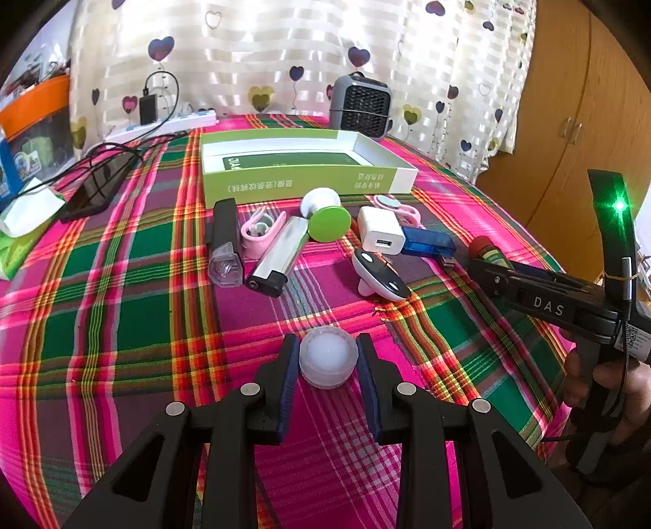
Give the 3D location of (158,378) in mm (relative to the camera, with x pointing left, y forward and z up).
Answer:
(84, 99, -52)

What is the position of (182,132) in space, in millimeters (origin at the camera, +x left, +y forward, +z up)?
(280, 376, 284)

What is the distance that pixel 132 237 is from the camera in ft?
0.531

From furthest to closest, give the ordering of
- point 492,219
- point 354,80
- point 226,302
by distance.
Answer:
point 354,80 → point 492,219 → point 226,302

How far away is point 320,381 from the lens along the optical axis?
0.354 feet

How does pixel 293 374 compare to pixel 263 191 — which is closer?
pixel 293 374

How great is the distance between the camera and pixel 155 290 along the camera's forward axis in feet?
0.441

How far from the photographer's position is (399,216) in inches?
8.55

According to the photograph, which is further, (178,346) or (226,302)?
(226,302)

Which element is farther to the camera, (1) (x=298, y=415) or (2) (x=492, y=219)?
(2) (x=492, y=219)

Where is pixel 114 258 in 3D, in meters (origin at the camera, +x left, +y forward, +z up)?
(0.162, 0.143, 0.014)

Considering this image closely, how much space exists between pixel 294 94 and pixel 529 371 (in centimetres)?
71.0

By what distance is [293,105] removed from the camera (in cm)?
54.7

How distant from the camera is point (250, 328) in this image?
131 mm

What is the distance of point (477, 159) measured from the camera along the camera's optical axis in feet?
2.634

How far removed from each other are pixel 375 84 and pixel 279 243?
38.9cm

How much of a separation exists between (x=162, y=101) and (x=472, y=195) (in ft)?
2.272

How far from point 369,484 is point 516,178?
1.154 metres

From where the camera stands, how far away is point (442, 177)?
382 mm

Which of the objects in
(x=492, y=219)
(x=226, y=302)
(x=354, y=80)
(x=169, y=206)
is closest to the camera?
(x=226, y=302)

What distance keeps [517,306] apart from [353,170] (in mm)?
190

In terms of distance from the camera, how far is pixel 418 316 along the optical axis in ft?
0.510

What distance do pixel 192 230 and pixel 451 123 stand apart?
3.360 feet
